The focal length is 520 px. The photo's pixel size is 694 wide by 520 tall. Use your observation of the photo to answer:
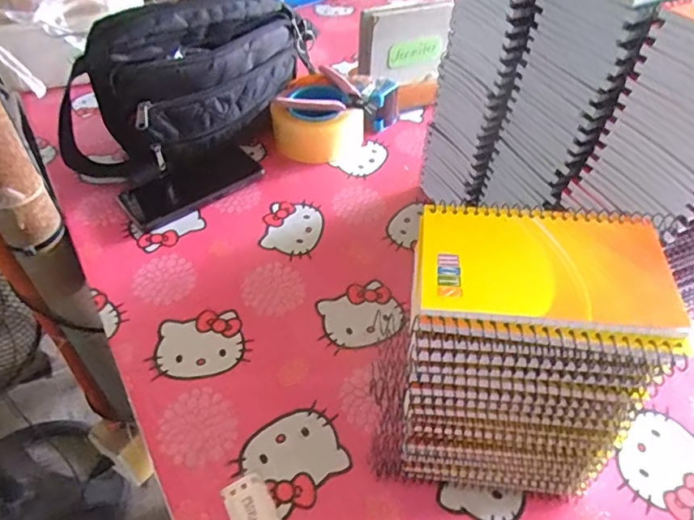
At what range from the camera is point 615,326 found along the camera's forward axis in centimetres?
25.4

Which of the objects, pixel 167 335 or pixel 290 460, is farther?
pixel 167 335

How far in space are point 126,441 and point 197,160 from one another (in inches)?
18.96

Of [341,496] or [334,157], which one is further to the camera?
[334,157]

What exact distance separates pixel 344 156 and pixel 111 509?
1013mm

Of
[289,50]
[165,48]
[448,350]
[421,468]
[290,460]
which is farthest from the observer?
[289,50]

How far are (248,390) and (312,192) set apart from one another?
269mm

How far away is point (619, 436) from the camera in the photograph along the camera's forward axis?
311 mm

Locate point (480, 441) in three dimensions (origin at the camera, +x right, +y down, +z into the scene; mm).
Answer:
(87, 119, 338)

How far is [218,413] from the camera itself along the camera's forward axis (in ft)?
1.447

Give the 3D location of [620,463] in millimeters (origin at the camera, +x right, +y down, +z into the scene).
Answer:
(214, 159, 402)

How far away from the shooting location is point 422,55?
785mm

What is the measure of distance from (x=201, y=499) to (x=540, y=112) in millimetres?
409

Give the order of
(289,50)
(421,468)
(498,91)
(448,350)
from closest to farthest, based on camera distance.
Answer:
(448,350)
(421,468)
(498,91)
(289,50)

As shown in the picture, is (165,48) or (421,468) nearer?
(421,468)

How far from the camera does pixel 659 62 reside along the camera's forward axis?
327 mm

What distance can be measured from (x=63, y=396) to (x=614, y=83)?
1.479m

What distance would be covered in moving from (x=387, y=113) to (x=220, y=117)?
0.758 ft

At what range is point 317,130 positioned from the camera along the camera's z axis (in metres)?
0.664

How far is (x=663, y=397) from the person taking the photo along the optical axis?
0.442 m

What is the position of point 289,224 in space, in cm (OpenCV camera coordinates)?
(-6.5, -4.0, 59.6)

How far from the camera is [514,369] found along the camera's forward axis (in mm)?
276

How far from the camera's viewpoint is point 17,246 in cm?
56.3
